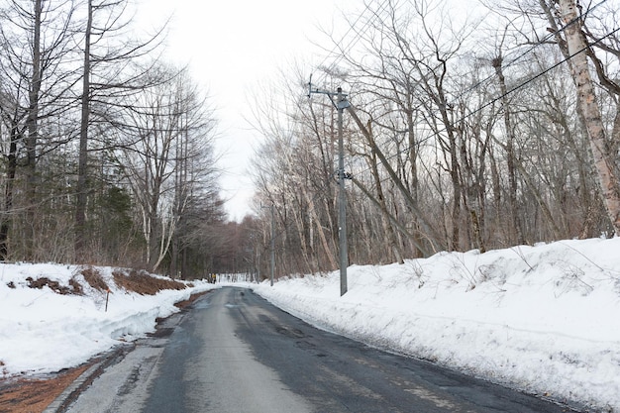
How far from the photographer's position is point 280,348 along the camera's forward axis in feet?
27.6

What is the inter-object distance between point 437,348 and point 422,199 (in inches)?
1001

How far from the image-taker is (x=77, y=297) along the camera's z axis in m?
10.7

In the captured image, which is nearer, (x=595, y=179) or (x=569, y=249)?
(x=569, y=249)

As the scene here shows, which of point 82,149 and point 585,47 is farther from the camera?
point 82,149

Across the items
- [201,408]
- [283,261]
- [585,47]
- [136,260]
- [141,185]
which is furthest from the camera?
[283,261]

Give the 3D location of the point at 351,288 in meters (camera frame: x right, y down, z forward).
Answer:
(1.59, 3.19, 16.52)

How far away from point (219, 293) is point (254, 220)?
23.5 meters

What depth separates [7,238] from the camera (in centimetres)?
1312

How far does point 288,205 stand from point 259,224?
1792cm

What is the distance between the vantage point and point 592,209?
9.55m

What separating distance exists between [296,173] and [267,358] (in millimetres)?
20080

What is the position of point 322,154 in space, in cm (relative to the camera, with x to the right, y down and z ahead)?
(66, -276, 2280)

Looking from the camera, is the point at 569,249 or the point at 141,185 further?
the point at 141,185

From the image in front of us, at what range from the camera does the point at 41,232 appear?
13.3 m

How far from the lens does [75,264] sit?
1288cm

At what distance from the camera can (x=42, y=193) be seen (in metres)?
15.4

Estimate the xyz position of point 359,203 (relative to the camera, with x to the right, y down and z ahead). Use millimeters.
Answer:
(3598, -218, 31266)

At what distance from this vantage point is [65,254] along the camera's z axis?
13.9m

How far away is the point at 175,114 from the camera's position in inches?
495

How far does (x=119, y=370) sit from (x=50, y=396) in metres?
1.44

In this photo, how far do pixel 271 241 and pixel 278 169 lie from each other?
9412 millimetres

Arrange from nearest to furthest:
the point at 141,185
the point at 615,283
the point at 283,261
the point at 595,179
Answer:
the point at 615,283 → the point at 595,179 → the point at 141,185 → the point at 283,261
